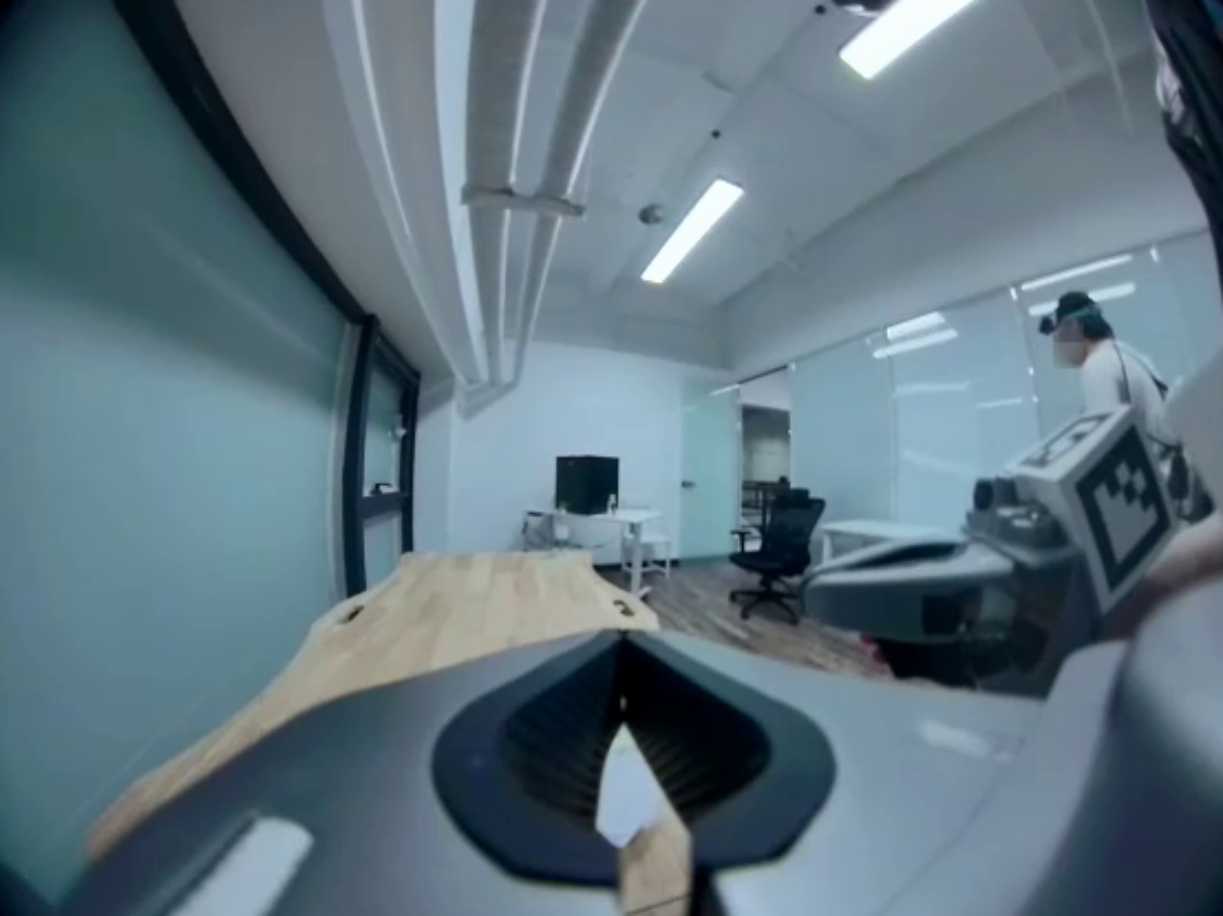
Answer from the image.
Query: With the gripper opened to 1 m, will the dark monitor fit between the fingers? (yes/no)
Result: Yes
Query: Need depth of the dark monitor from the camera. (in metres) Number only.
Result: 2.68
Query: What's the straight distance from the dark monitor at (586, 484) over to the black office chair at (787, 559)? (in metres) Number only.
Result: 1.78
